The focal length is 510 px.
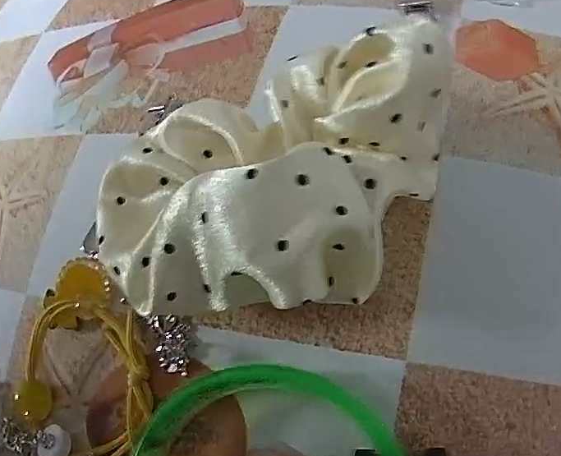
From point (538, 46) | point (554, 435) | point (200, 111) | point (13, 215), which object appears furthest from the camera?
point (13, 215)

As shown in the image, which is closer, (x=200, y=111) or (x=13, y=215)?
(x=200, y=111)

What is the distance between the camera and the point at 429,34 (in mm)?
105

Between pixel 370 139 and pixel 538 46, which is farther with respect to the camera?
pixel 538 46

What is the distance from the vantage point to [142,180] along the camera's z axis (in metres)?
0.135

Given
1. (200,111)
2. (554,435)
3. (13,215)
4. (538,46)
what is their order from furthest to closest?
(13,215)
(538,46)
(200,111)
(554,435)

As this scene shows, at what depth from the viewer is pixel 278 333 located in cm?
13.7

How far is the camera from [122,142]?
180 millimetres

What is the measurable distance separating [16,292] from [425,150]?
0.146m

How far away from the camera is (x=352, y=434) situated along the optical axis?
122 millimetres

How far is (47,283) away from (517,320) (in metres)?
0.152

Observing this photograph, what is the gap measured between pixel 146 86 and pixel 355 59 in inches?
4.03

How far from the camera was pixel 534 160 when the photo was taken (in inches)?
5.56

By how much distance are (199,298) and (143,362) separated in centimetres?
3.2

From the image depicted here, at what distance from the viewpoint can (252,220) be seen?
4.20 inches

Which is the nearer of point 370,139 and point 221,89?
point 370,139

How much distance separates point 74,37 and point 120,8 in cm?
2.5

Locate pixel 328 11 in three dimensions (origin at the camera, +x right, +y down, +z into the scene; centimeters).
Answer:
(1.4, -8.5, 18.5)

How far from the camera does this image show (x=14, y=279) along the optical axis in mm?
170

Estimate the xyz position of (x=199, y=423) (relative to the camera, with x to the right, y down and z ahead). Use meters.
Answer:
(-0.024, 0.053, 0.132)

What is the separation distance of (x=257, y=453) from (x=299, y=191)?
0.230 feet

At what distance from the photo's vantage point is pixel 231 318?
142mm

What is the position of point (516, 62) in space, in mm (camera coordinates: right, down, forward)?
(78, -62, 158)
